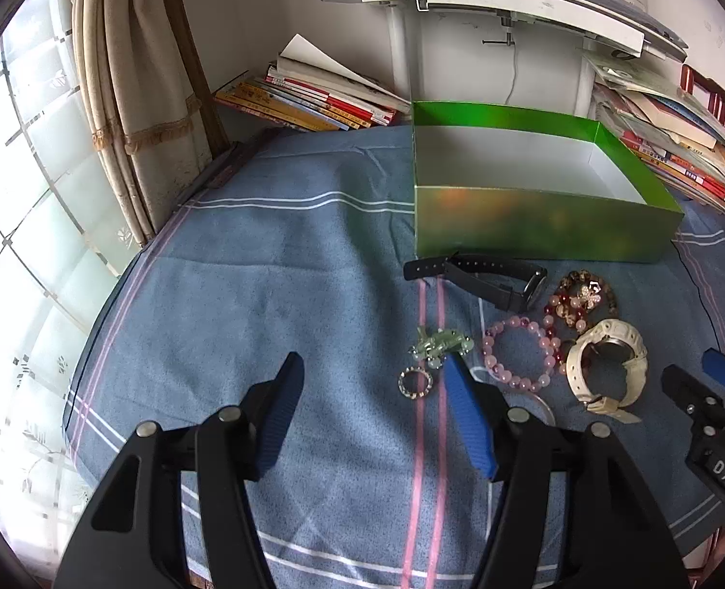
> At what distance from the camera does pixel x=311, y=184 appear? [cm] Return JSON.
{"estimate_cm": 33.8}
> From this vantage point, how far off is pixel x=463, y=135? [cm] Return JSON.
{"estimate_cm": 32.5}
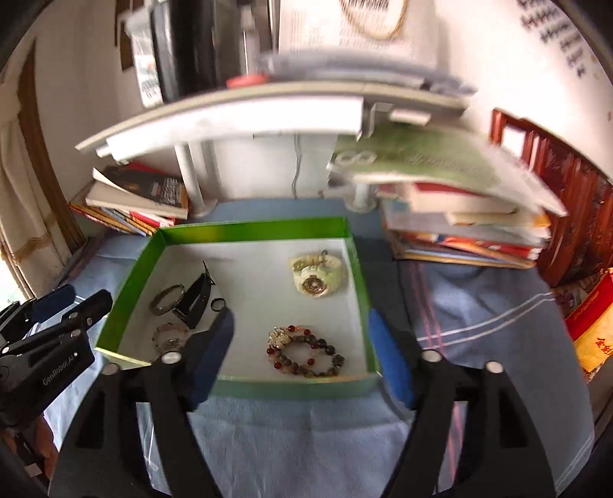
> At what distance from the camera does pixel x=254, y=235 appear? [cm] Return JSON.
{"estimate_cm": 31.3}
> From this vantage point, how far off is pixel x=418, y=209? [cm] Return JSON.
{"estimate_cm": 23.9}
